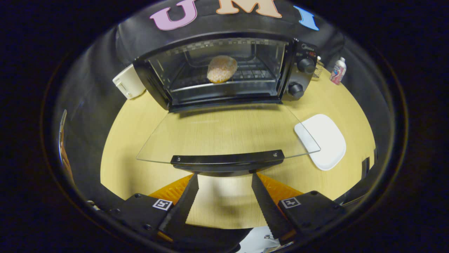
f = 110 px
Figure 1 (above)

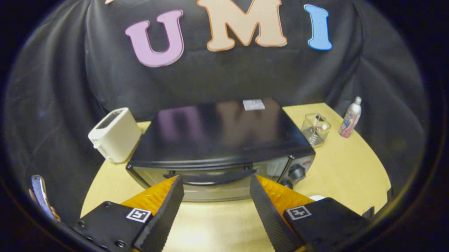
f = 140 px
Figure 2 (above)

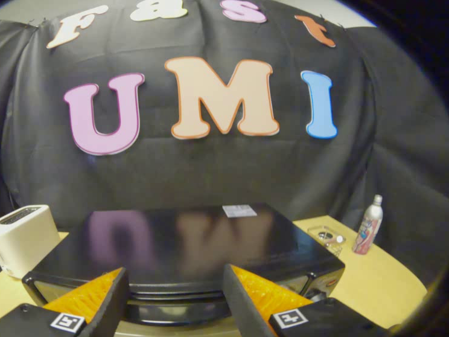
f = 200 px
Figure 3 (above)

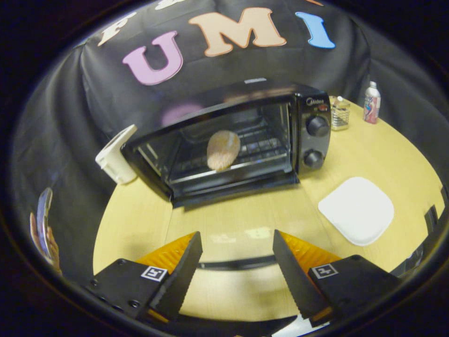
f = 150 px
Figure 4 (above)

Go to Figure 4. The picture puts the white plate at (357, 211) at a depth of nineteen centimetres.
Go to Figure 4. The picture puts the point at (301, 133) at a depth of twenty centimetres.
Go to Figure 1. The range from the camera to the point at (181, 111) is twenty-four centimetres.
